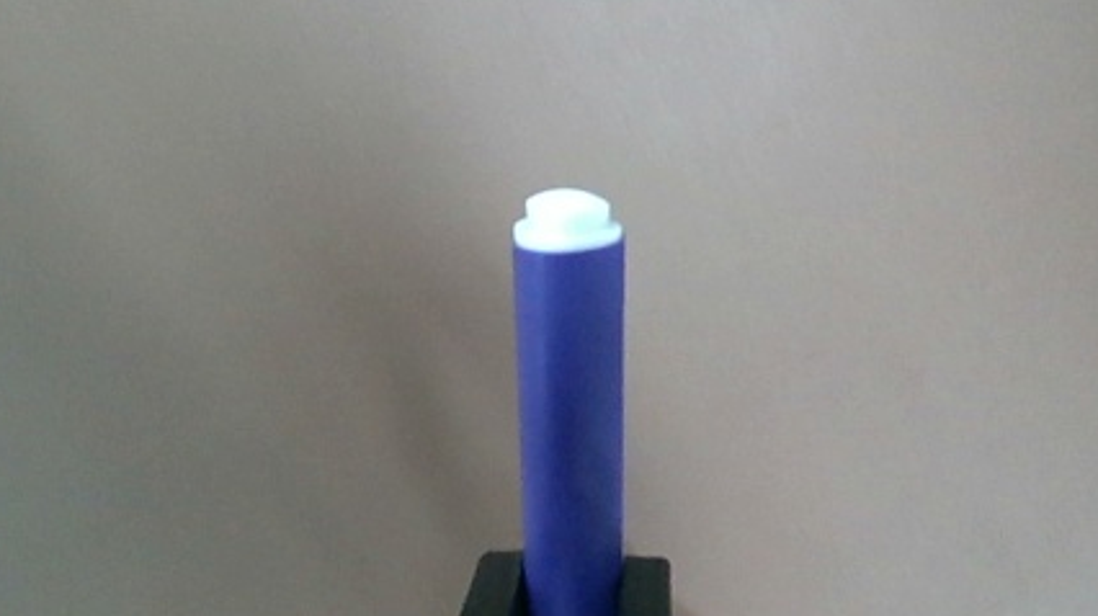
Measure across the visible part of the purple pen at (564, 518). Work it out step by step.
True size ≈ 1.4 cm
Edge pixels: (524, 518), (622, 518)
Size in the image = 622 − 524 = 98 px
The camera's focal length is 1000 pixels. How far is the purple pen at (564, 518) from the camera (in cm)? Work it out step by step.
Depth = focal length × true size / size in the image = 1000 × 1.4 / 98 = 14.3 cm
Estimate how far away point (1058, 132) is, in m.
0.403
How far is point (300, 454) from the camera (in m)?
0.403
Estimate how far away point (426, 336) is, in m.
0.398
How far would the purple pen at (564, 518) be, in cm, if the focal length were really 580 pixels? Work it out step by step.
Depth = focal length × true size / size in the image = 580 × 1.4 / 98 = 8.3 cm
